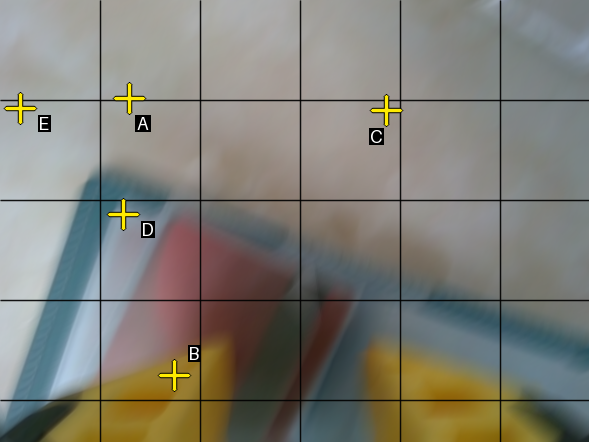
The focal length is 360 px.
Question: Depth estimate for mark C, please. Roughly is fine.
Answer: 0.11 m.

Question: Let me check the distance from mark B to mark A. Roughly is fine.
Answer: 0.08 m.

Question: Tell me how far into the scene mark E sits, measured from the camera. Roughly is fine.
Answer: 0.11 m.

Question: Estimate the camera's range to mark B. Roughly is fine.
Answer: 0.07 m.

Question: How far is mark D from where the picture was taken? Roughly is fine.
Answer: 0.11 m.

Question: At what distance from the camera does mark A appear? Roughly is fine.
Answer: 0.11 m.

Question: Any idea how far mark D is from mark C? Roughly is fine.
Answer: 0.08 m.

